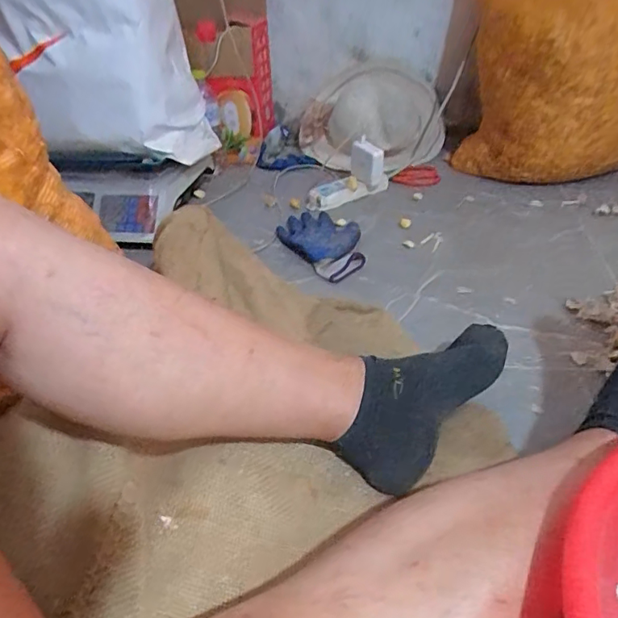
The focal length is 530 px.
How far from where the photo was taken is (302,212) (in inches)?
43.09

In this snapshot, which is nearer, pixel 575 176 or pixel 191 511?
pixel 191 511

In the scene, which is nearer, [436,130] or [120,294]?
[120,294]

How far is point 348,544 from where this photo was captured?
1.379 feet

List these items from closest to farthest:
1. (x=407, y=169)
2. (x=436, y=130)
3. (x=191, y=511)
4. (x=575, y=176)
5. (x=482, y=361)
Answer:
(x=191, y=511) → (x=482, y=361) → (x=575, y=176) → (x=407, y=169) → (x=436, y=130)

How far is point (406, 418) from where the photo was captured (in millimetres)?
517

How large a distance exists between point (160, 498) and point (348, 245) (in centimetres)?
58.1

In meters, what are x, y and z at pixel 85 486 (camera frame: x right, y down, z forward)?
(-0.198, 0.158, 0.472)

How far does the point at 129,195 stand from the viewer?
3.293ft

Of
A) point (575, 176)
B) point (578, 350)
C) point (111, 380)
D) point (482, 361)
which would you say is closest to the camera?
point (111, 380)

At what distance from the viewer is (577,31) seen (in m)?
0.904

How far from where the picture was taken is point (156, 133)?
996 mm

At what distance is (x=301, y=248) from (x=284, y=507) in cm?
56.1

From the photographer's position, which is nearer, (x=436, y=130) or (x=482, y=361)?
(x=482, y=361)

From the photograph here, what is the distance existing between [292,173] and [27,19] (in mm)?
677

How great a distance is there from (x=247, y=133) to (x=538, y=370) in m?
0.978

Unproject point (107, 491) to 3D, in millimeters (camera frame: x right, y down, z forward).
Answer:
(-177, 161, 468)

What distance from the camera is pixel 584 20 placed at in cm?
86.2

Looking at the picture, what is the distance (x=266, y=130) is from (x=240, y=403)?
1052 millimetres

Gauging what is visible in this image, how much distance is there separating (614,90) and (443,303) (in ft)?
1.822

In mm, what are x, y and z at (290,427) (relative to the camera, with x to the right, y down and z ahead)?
(-16, 106, 476)

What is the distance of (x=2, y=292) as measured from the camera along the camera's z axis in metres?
0.347

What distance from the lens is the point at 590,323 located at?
724 millimetres
